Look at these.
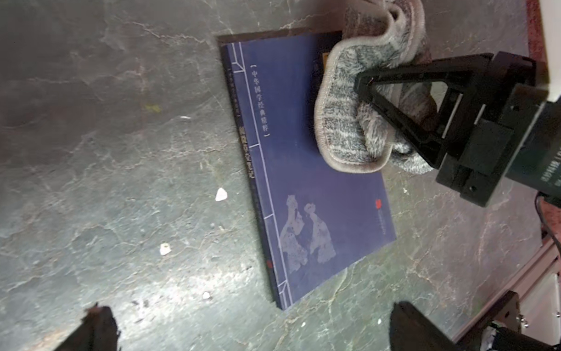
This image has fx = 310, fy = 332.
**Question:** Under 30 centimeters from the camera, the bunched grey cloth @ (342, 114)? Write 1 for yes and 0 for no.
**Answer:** 1

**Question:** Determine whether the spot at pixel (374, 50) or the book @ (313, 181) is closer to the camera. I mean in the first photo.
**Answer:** The spot at pixel (374, 50).

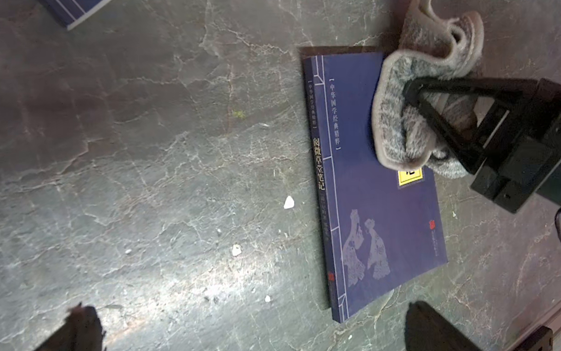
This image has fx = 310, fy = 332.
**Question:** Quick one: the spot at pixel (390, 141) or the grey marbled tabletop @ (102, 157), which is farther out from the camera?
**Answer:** The spot at pixel (390, 141).

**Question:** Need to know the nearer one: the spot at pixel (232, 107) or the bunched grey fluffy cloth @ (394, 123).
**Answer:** The spot at pixel (232, 107).

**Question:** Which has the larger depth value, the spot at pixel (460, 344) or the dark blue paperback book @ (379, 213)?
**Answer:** The dark blue paperback book @ (379, 213).

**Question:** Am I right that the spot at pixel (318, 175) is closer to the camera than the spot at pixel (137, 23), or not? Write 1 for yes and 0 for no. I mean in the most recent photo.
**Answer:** 0

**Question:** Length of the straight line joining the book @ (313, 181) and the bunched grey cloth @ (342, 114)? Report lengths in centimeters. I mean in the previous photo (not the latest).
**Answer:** 5.4 centimeters.

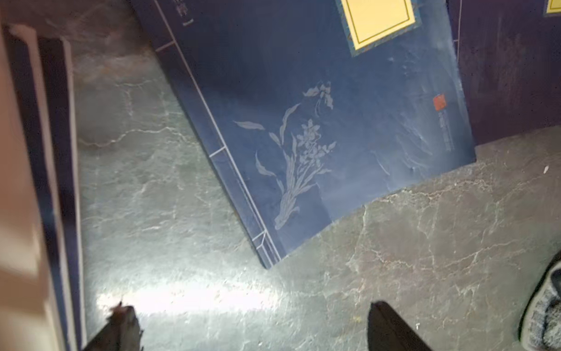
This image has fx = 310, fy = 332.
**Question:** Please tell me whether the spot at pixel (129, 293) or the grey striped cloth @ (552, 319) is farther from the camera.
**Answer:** The grey striped cloth @ (552, 319).

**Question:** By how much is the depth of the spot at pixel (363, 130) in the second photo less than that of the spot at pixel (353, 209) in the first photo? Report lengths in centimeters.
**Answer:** 3.8 centimeters.

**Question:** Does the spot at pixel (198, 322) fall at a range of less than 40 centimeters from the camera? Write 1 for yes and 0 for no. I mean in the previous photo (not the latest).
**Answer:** 1

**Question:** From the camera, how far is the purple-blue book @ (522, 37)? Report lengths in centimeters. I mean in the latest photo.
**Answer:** 22.7 centimeters.

